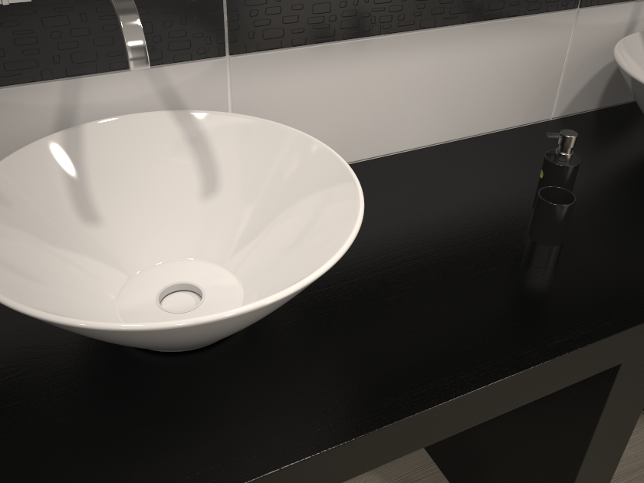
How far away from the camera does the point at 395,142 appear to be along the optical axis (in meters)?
1.53

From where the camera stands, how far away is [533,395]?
1.06 metres

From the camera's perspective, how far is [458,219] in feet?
4.36

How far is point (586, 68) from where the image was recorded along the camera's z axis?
1.68m

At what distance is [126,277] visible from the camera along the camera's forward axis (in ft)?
3.66

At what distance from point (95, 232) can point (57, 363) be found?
0.73 feet

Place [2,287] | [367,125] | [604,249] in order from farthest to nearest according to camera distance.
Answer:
1. [367,125]
2. [604,249]
3. [2,287]

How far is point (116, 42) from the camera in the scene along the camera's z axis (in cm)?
113

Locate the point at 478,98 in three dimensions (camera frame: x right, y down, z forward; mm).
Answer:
(365, -333, 1570)

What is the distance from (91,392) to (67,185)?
1.13 feet

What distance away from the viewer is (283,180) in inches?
44.6

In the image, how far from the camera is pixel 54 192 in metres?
1.08

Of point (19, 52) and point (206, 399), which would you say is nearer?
point (206, 399)

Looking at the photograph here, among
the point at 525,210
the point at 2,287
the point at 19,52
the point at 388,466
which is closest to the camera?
the point at 2,287

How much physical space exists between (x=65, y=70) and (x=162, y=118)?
172mm

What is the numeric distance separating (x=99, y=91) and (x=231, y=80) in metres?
0.24

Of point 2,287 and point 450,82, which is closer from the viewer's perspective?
point 2,287

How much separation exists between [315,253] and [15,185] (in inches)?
18.4

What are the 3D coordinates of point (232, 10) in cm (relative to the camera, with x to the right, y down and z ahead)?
(-16, -41, 119)

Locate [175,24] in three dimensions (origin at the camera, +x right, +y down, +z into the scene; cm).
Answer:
(-25, -37, 116)

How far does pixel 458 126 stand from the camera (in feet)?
5.22

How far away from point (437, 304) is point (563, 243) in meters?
0.27

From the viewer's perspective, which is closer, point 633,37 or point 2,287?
point 2,287
